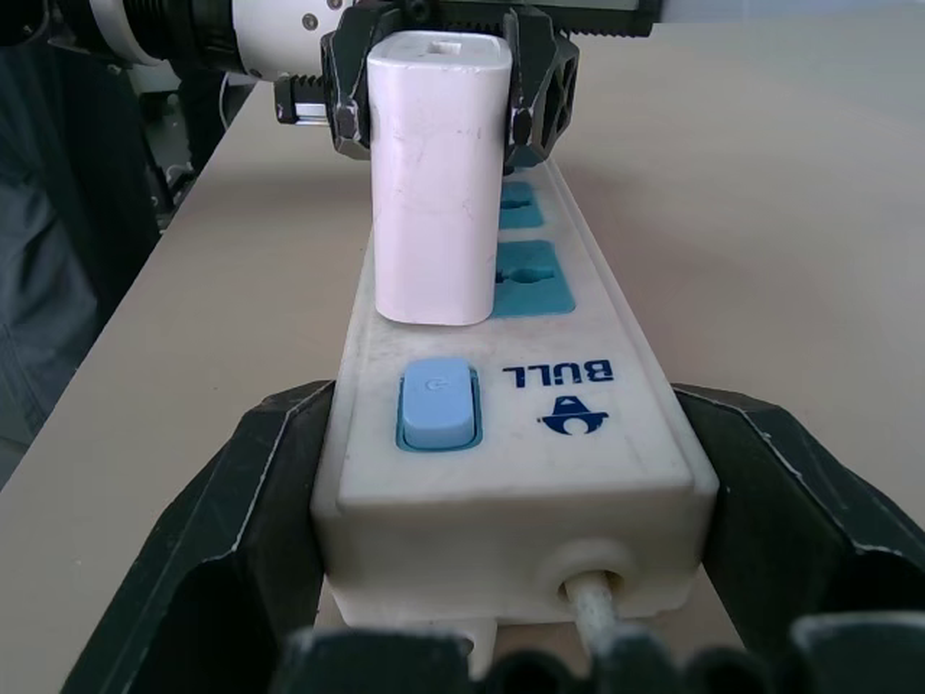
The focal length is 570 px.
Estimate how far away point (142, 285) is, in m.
0.205
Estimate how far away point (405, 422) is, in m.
0.082
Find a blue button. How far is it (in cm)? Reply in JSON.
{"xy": [435, 402], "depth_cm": 8.4}
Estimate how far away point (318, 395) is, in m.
0.087
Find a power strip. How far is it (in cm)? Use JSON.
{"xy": [506, 435], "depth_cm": 8.2}
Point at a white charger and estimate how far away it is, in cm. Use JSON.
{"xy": [429, 172], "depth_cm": 9.4}
